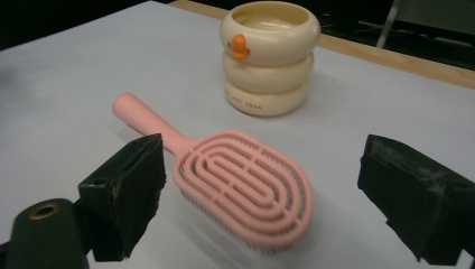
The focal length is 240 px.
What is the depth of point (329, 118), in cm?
27.8
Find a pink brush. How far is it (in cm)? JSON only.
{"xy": [243, 182], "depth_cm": 18.6}
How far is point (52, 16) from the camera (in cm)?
53.9
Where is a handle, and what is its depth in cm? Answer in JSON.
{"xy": [131, 109], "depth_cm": 24.8}
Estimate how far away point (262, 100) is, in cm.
26.0
